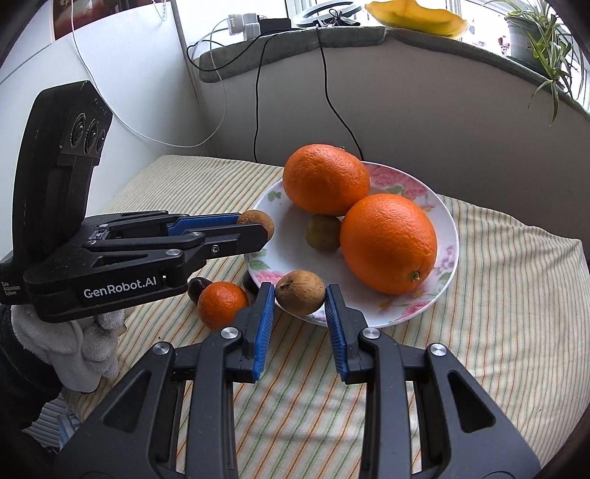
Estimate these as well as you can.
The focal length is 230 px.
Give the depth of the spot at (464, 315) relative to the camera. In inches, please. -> 5.3 in.
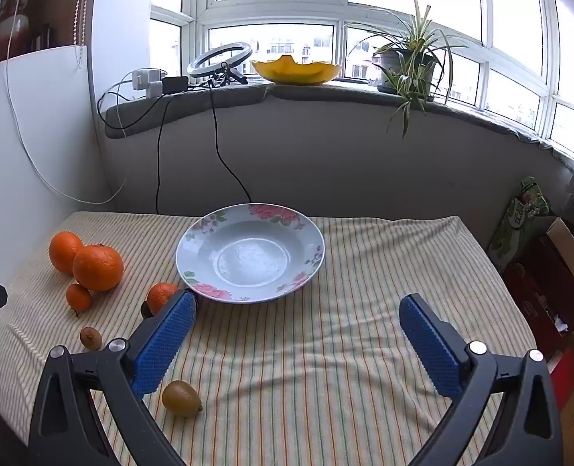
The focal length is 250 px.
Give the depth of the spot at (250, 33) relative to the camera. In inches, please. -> 35.7 in.
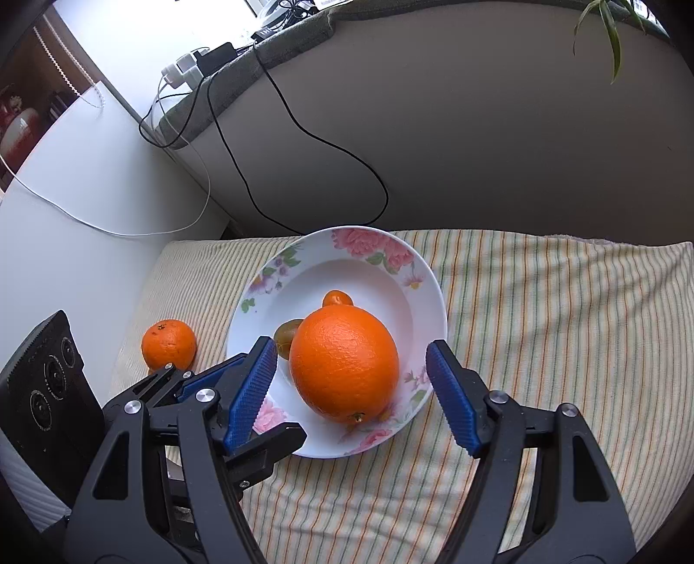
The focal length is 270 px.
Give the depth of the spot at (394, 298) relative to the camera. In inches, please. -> 7.5 in.
